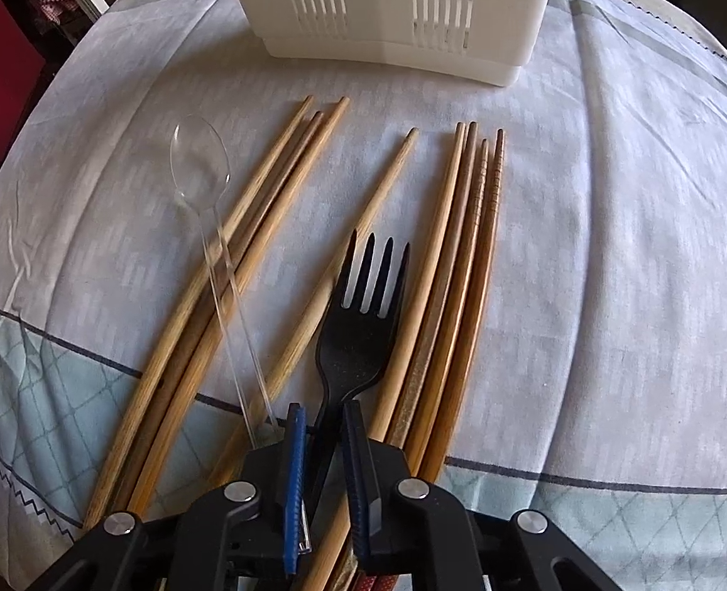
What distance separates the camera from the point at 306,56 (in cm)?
17.3

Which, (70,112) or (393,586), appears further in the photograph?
(70,112)

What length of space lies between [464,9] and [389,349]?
0.139m

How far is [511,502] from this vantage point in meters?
0.117

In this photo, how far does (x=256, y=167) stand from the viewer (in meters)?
0.158

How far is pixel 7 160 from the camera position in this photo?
18.8 cm

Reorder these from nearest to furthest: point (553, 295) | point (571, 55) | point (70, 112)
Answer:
1. point (553, 295)
2. point (571, 55)
3. point (70, 112)

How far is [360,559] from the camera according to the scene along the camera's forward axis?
0.209 feet

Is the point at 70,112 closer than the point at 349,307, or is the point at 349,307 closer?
the point at 349,307

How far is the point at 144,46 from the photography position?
199 millimetres

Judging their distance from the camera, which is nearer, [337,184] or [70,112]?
[337,184]

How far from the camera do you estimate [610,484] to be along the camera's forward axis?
0.376 ft

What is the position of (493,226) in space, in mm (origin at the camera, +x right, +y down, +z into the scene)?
(50, -27, 141)

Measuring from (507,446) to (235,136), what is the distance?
17.3 cm

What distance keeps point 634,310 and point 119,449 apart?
21.9cm

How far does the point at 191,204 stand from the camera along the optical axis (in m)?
0.157

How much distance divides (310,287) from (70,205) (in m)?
0.151

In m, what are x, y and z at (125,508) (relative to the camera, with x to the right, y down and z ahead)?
(-0.097, 0.088, 0.120)

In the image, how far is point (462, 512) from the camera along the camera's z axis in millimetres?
69

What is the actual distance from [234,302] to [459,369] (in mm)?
85

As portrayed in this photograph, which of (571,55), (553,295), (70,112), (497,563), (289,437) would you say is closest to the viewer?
(497,563)

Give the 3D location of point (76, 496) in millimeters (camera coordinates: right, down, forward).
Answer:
(-130, 92, 124)

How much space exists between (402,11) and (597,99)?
111 mm
